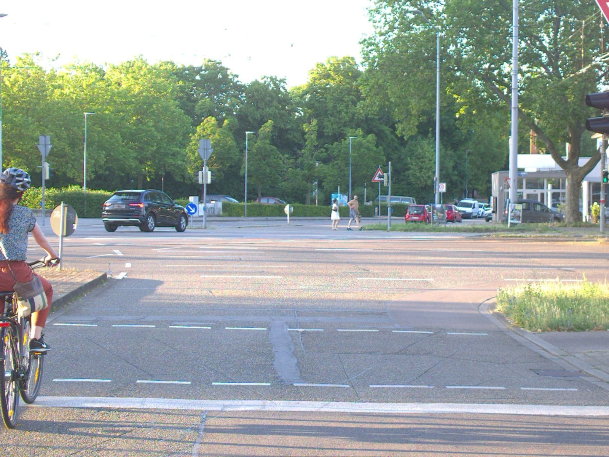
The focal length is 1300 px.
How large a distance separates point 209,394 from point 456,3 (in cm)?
6051

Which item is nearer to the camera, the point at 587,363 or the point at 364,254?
the point at 587,363

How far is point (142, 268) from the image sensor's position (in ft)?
88.6

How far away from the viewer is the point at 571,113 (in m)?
62.9

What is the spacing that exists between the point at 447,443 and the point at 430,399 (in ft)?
6.90

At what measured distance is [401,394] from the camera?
1113cm

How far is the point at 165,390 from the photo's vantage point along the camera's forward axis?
10919mm

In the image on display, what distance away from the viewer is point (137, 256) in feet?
100

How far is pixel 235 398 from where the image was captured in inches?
420

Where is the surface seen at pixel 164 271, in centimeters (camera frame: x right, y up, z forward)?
(-281, -85, 2615)

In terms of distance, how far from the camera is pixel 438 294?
878 inches

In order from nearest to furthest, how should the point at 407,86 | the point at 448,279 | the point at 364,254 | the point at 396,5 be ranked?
the point at 448,279
the point at 364,254
the point at 396,5
the point at 407,86

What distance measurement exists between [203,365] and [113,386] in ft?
5.48

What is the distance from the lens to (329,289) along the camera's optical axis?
75.7 feet

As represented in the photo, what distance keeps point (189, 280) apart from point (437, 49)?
44.5 meters

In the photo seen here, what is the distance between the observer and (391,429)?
9.24 meters

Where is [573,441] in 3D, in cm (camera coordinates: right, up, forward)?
(184, -145, 894)

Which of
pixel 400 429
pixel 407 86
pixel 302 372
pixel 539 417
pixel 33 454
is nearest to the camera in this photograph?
pixel 33 454

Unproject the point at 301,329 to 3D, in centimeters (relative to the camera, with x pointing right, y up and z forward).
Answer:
(-4, -124, 1622)

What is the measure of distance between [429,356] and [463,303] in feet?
22.6

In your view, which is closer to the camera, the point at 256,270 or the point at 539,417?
the point at 539,417

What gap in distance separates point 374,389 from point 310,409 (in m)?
1.35

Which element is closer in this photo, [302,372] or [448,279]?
[302,372]
